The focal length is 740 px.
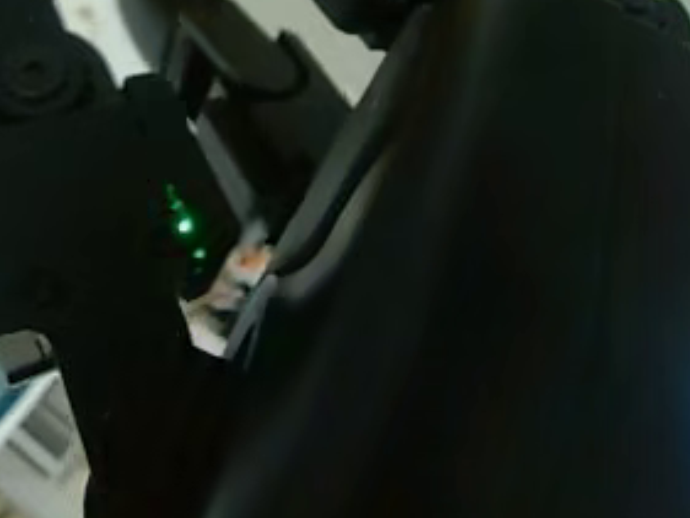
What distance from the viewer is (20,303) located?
0.224 ft

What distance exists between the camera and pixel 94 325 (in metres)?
0.070

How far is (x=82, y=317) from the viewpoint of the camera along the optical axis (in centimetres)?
7.0

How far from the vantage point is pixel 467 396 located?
0.058 meters

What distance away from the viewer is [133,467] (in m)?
0.069
